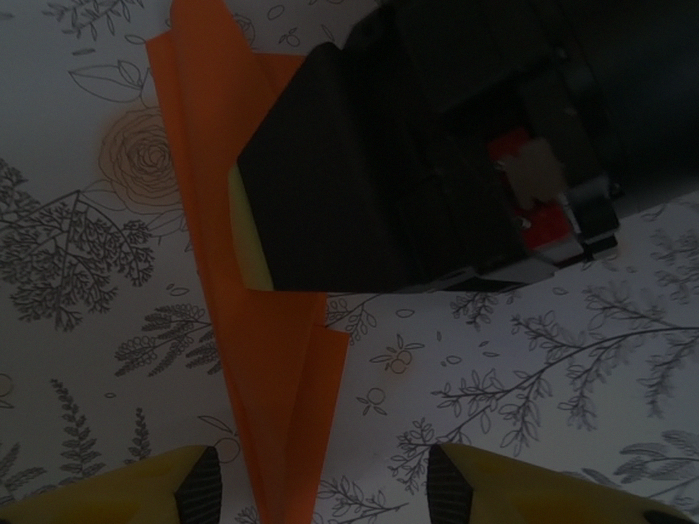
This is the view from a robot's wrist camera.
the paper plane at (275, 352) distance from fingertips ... 55mm.
